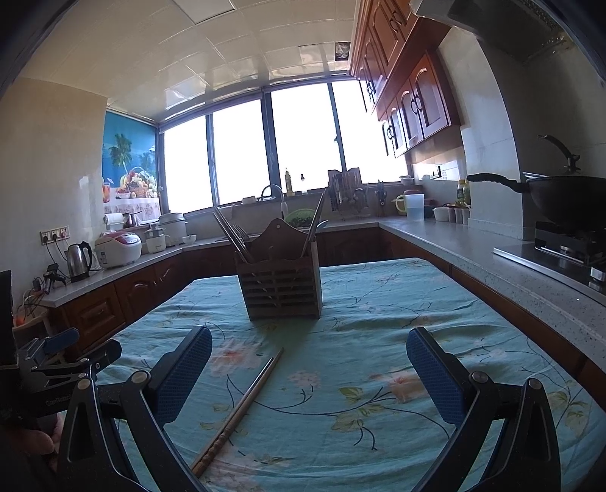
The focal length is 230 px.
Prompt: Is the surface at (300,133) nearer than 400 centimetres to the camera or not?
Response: Yep.

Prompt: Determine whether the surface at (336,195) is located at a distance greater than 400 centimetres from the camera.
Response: Nope.

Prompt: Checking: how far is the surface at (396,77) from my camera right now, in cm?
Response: 92.7 centimetres.

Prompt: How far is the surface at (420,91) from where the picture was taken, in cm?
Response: 83.3 centimetres.

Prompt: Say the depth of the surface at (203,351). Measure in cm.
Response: 9.2 centimetres.

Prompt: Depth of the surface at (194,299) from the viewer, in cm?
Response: 55.0 centimetres.

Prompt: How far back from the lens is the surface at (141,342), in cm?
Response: 33.6 centimetres.

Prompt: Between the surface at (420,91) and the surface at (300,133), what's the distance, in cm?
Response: 123.9 centimetres.

